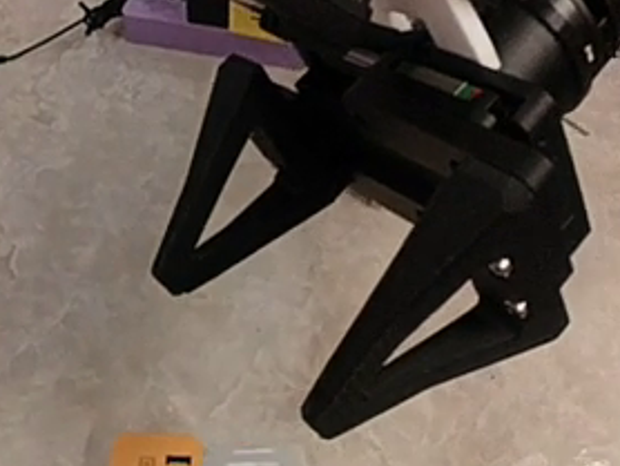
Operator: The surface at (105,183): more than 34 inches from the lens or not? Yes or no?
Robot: no
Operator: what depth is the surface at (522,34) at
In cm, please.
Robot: 22.1
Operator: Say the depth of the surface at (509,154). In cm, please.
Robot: 18.8
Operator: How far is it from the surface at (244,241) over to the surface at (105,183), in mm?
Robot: 316
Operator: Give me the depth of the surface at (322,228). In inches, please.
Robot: 20.8
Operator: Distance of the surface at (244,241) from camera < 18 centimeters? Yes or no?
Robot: no
